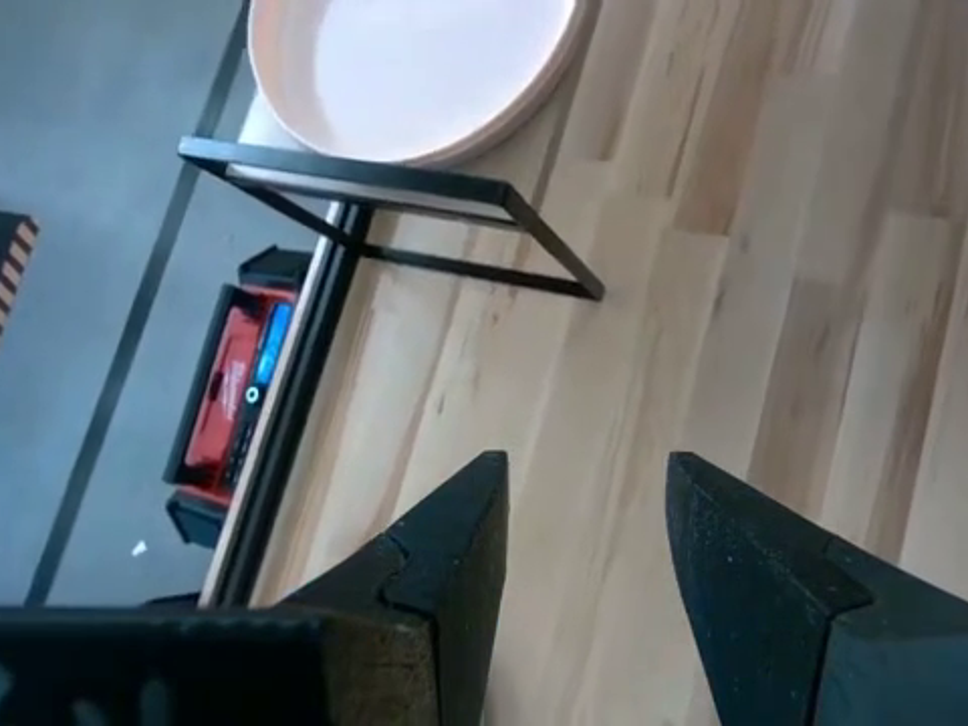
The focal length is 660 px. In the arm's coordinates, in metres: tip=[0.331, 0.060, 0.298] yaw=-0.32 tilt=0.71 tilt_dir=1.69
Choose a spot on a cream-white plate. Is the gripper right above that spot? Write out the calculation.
Cream-white plate: pixel (400, 81)
Spot straight below the gripper: (733, 536)
Gap right in the picture: about -0.143 m
Gap up in the picture: about 0.234 m
Picture right, in the arm's axes = (cos(yaw), sin(yaw)) = (cos(-0.32), sin(-0.32)) = (0.949, -0.315)
Picture up, in the arm's axes = (-sin(yaw), cos(yaw)) = (0.315, 0.949)
Move = gap right * picture right + gap up * picture up = -0.143 * (0.949, -0.315) + 0.234 * (0.315, 0.949) = (-0.062, 0.267) m
Goal = tip + move = (0.331, 0.060) + (-0.062, 0.267) = (0.269, 0.327) m
Length of the move = sqrt((-0.062)^2 + 0.267^2) = 0.274 m
Lined up (within 0.02 m)? 0.274 >= 0.02, so no
